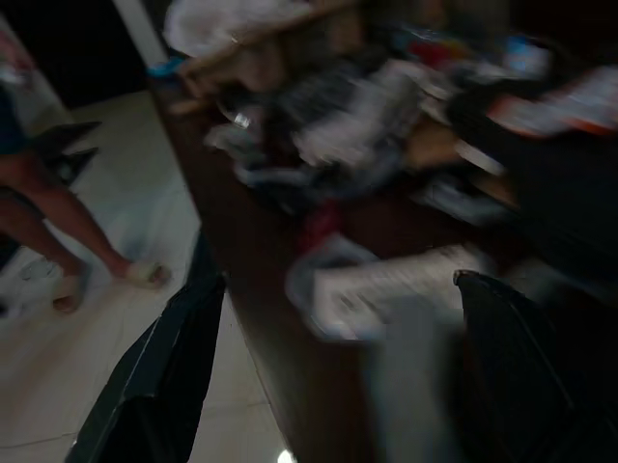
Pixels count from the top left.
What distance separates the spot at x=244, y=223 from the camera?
35.2 centimeters

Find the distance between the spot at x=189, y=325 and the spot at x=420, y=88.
32.3 centimeters

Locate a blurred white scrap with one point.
x=386, y=284

